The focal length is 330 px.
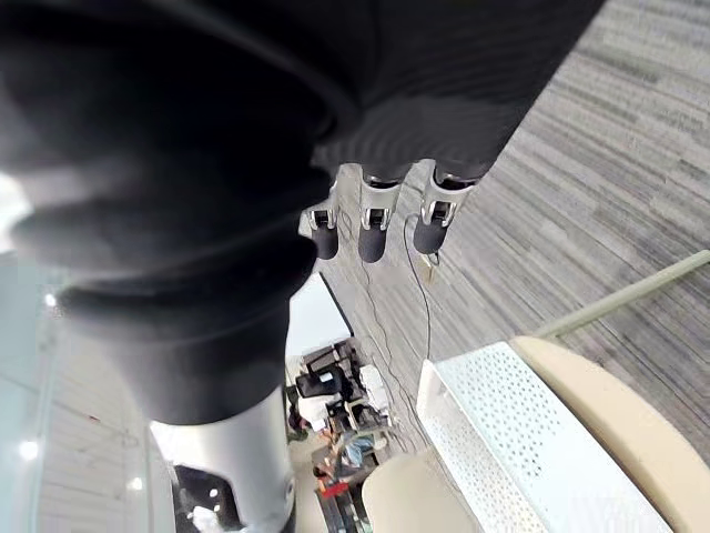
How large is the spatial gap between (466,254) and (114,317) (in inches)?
57.48

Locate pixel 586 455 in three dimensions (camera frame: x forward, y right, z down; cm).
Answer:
(42.9, 31.1, 22.7)

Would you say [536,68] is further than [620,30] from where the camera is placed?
No

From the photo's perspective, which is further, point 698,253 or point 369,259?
point 698,253

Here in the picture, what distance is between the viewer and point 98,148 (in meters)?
0.04

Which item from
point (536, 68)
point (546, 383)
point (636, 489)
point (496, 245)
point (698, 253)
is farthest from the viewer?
point (496, 245)

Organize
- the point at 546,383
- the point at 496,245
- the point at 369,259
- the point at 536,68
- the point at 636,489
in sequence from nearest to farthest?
the point at 536,68
the point at 369,259
the point at 636,489
the point at 546,383
the point at 496,245

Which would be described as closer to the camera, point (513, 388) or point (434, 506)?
point (513, 388)

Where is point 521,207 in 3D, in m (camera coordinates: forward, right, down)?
(0.999, 0.527, -0.217)

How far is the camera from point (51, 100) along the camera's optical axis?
0.03 meters

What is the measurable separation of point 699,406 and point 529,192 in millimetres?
630

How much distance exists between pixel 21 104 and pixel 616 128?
923mm

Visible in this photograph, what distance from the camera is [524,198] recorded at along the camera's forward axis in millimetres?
975

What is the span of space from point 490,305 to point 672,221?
76.4cm

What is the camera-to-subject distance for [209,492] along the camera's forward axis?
0.06 metres

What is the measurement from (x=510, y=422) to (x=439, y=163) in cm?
48.2

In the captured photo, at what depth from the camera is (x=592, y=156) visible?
0.75m

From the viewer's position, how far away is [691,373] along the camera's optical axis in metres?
0.71

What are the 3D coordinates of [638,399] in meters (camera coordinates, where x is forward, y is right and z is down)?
(0.381, 0.337, 0.137)

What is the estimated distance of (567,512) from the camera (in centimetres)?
39.4

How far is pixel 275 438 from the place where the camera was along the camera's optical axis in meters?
0.07

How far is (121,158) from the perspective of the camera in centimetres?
3.6
